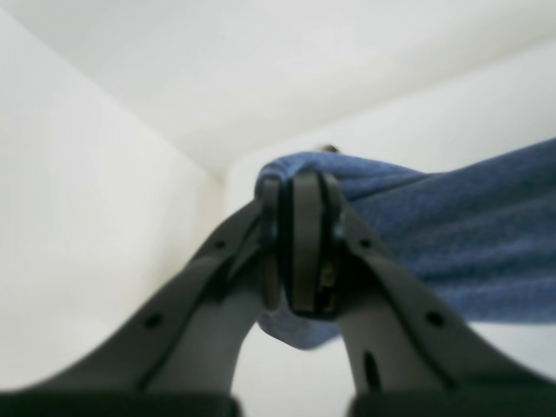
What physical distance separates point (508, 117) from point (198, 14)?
48.3cm

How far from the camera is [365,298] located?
7.8 centimetres

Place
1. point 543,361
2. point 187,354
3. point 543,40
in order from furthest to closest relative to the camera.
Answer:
point 543,40 → point 543,361 → point 187,354

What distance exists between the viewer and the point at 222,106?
64.2 centimetres

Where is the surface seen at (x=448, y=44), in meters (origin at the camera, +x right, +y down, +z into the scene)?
(0.273, -0.262, 0.507)

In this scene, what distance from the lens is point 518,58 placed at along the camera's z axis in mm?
493

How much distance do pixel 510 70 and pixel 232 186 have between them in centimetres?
55.1

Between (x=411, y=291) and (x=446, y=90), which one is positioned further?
(x=446, y=90)

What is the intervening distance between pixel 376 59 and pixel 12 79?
55.6 centimetres

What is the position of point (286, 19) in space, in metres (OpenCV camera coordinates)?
(0.013, -0.286, 0.497)

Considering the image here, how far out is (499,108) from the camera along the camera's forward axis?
47.4 centimetres

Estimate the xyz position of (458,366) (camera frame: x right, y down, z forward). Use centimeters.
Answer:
(2.9, 2.5, 5.0)

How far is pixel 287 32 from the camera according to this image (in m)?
0.515

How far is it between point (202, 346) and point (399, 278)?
4.6cm

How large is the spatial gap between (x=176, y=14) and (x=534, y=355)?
0.642 m

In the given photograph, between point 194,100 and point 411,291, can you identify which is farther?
point 194,100

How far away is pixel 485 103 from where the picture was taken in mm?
490

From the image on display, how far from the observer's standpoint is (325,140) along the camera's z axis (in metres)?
0.643

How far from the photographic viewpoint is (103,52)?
21.96 inches

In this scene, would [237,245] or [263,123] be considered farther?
[263,123]

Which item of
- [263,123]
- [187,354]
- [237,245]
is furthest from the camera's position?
[263,123]

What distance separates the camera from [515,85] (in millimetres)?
475

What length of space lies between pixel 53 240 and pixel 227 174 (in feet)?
1.197
